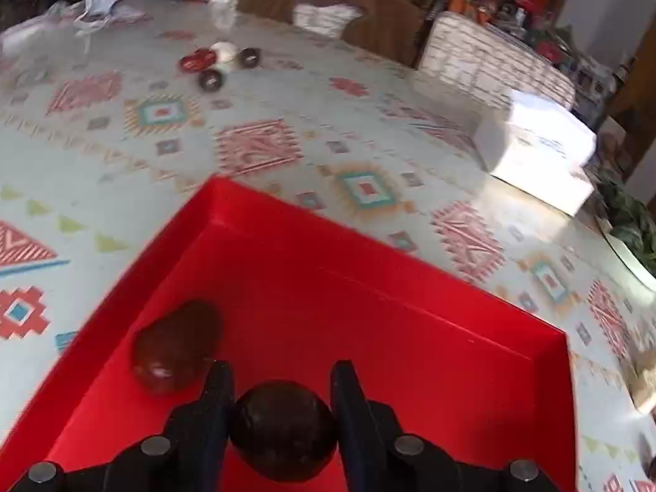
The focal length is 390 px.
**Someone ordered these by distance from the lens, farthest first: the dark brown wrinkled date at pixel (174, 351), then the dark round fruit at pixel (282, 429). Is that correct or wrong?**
correct

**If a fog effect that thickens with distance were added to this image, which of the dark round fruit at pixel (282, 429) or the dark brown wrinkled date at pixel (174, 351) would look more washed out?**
the dark brown wrinkled date

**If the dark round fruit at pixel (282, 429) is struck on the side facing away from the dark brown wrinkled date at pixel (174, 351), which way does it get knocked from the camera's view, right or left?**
left

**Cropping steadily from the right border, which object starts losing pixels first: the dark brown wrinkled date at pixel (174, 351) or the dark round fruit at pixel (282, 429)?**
the dark round fruit

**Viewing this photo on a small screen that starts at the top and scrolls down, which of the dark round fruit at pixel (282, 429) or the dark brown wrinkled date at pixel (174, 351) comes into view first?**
the dark brown wrinkled date

